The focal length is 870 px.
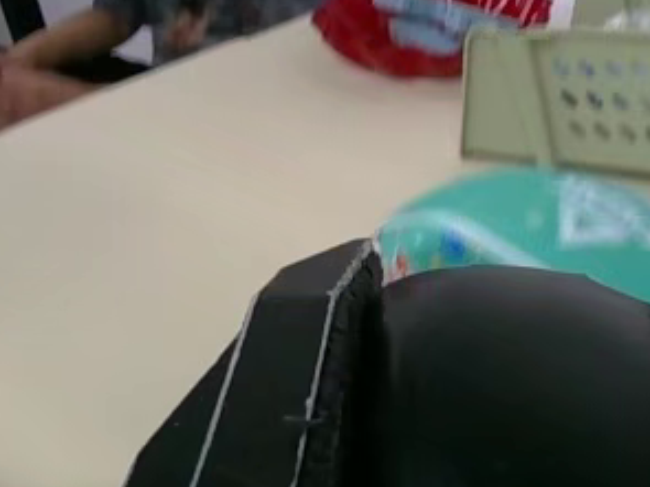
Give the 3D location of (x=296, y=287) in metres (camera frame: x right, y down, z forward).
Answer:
(-0.002, 0.004, 0.078)

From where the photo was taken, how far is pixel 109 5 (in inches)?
54.80

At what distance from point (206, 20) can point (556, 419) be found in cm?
129.3

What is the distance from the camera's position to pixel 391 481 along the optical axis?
0.225 ft

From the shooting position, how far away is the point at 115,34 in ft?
4.593

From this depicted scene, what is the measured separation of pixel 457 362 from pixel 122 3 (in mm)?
1413

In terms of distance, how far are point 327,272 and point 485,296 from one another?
0.015 m

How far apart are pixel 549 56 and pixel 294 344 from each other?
0.528 meters

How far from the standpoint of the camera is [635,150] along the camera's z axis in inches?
21.84

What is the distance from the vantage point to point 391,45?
81.7 centimetres

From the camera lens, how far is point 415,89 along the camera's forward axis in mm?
763

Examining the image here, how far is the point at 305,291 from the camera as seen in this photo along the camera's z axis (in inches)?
3.03

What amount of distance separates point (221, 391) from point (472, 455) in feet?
0.065

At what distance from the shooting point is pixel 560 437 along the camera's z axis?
0.221 ft

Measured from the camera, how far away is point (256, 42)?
92.5 cm

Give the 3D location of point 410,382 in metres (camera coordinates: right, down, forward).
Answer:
(0.007, 0.012, 0.074)

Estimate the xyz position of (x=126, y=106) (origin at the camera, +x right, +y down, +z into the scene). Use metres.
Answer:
(-0.182, -0.128, 0.832)
